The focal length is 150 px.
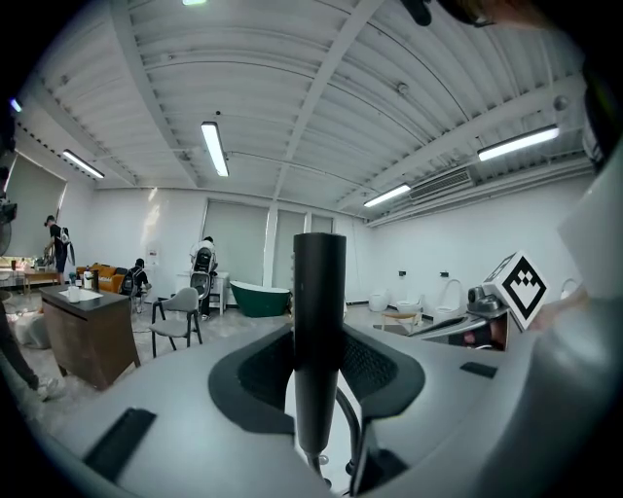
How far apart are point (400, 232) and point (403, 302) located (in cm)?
190.2

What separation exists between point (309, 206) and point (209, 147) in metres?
2.774

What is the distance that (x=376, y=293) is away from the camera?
3.911 metres

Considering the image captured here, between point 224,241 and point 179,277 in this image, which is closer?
point 179,277

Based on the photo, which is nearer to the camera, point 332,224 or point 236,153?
point 236,153

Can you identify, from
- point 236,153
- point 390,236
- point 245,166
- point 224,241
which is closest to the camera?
point 236,153

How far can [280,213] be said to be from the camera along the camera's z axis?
3.733 metres

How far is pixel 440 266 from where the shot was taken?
2659 mm

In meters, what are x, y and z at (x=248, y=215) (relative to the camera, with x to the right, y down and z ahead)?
(-1.616, -0.884, 3.409)

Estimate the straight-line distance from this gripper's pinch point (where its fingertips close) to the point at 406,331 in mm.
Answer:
1926

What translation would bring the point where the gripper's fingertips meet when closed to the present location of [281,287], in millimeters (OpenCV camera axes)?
(-817, 852, 3459)

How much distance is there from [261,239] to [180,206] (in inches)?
85.45

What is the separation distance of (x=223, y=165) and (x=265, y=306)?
101.79 inches

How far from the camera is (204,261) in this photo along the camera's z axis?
7.016ft

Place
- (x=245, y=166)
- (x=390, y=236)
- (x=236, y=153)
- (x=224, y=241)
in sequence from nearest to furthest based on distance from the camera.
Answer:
(x=236, y=153)
(x=245, y=166)
(x=224, y=241)
(x=390, y=236)

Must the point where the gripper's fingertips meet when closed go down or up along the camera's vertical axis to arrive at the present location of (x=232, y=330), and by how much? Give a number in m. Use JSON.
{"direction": "down", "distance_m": 1.199}

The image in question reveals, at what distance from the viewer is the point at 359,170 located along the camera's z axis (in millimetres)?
2447

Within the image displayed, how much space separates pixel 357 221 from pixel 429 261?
2354mm

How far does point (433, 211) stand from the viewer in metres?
2.782

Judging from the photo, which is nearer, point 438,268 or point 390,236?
point 438,268

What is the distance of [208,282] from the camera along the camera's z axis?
2121mm

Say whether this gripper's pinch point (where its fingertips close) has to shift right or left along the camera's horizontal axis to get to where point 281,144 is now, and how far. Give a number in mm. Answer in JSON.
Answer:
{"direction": "left", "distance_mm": 495}

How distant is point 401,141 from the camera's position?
1612mm

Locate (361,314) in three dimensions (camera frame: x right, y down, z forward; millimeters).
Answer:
(1126, 1517, 3272)

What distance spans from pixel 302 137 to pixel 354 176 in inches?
51.36

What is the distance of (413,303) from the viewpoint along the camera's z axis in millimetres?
2691

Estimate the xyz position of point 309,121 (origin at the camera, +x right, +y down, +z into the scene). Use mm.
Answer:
(-66, -1642, 1502)
